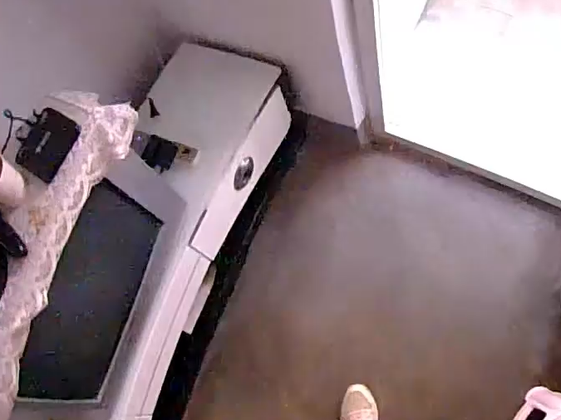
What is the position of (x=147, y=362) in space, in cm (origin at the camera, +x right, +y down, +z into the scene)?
(-33.6, 33.8, 116.5)

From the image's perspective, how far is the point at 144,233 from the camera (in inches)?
41.26

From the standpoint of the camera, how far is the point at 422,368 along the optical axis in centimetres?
130.3

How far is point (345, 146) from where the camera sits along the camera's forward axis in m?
1.565

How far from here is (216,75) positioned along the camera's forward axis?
134.3 centimetres

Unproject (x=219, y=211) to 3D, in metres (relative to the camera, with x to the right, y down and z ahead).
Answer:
(-0.153, 0.002, 1.269)

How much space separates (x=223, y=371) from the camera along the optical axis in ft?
4.543

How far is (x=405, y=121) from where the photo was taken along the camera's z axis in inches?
60.61

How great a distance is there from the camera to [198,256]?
124.8 cm

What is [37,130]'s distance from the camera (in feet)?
2.628

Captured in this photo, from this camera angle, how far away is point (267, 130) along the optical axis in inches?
52.76

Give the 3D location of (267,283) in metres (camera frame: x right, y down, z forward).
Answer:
(-0.039, 0.203, 1.457)
